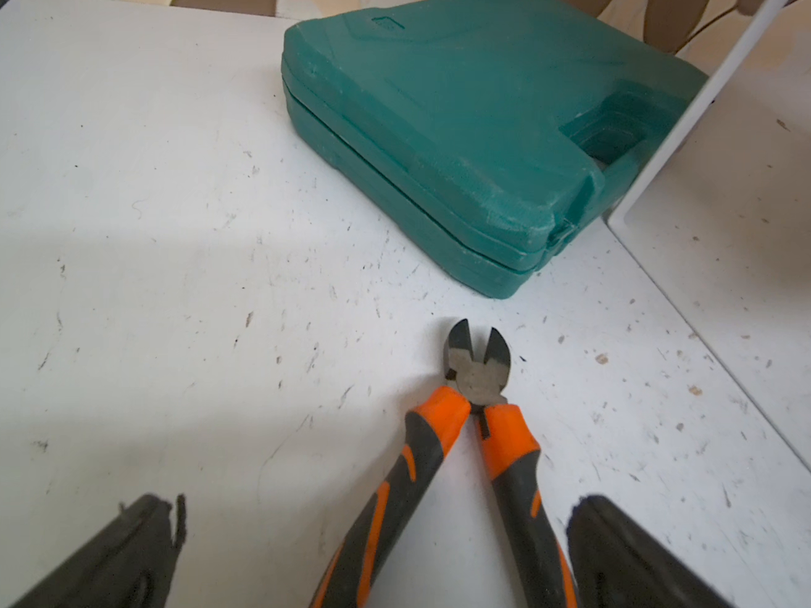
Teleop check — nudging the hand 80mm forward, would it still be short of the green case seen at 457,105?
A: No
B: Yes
B
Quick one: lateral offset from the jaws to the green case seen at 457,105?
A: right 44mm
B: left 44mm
A
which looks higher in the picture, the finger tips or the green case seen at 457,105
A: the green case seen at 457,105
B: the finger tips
A
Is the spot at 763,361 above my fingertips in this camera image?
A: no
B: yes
B
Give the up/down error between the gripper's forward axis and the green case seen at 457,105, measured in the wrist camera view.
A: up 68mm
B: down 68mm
A
